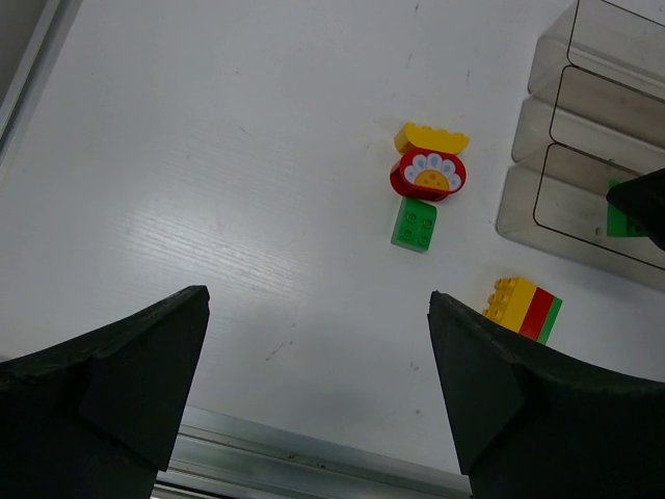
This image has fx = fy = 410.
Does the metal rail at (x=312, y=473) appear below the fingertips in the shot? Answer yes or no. yes
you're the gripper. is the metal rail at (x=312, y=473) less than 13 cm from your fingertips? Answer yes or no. no
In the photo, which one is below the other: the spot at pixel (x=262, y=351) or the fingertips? the spot at pixel (x=262, y=351)
